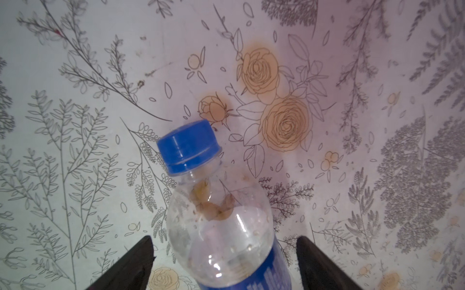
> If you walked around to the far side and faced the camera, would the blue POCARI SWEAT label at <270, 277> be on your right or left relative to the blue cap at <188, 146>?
left
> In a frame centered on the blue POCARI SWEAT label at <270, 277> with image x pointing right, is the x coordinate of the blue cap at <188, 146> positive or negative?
negative
